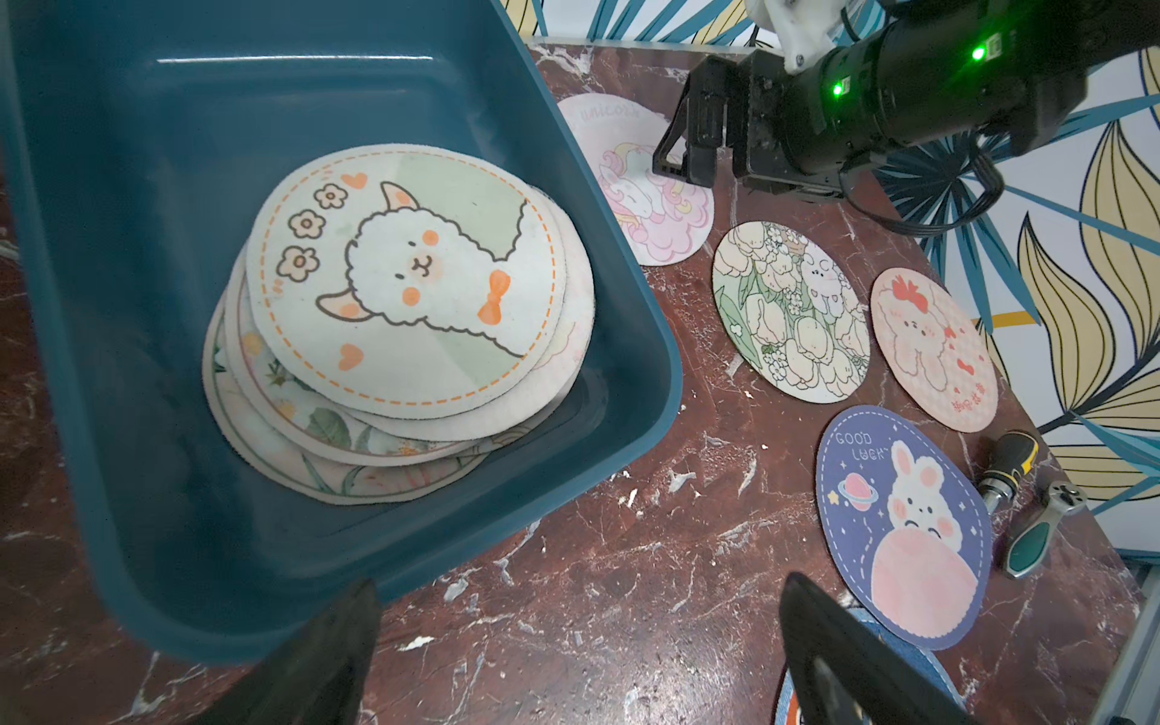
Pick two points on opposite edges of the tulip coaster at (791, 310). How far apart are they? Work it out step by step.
True size ≈ 18.1 cm
Opposite edges: (721, 242), (861, 382)
Size in the image = √((861 - 721)² + (382 - 242)²) = 198 px
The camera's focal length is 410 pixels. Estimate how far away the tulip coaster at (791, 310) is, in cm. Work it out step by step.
Distance = focal length × true size / size in the image = 410 × 18.1 / 198 = 37.5 cm
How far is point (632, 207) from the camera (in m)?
0.36
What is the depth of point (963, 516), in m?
0.36
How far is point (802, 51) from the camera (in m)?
0.24
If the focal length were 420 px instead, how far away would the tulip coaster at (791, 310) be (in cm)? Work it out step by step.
Distance = focal length × true size / size in the image = 420 × 18.1 / 198 = 38.4 cm
